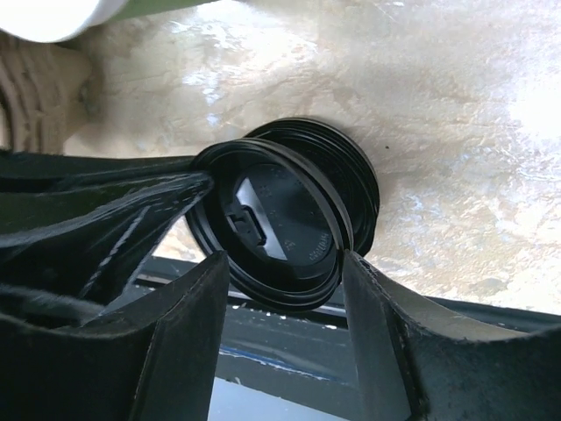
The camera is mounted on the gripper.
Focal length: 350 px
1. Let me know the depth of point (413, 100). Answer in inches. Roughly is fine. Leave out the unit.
7
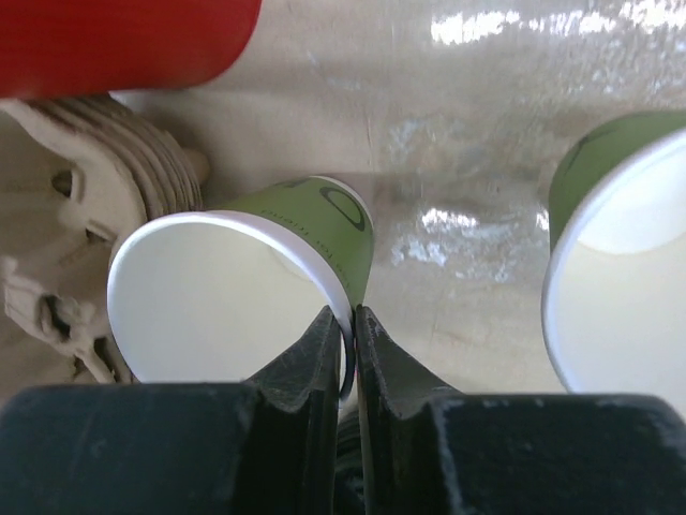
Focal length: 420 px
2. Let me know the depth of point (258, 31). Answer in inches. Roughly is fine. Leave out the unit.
8
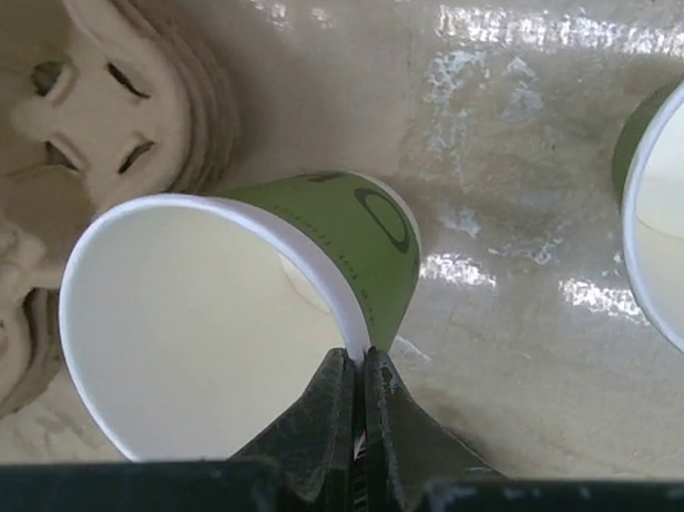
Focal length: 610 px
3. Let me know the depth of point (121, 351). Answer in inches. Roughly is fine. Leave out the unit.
7
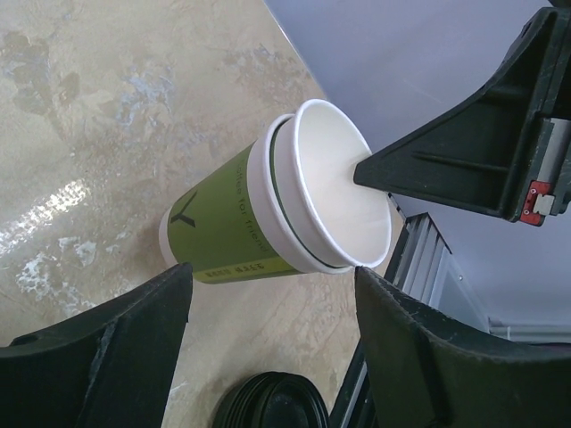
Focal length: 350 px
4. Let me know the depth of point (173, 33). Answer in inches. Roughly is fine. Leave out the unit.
13
